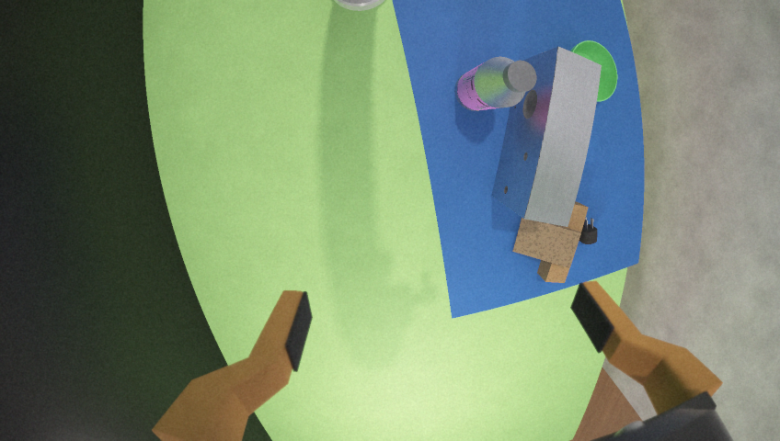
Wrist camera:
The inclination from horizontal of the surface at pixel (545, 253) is 30 deg.
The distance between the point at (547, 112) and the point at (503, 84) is 7 cm.
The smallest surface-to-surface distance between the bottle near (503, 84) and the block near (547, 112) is 3 cm.
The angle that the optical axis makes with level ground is 73 deg.
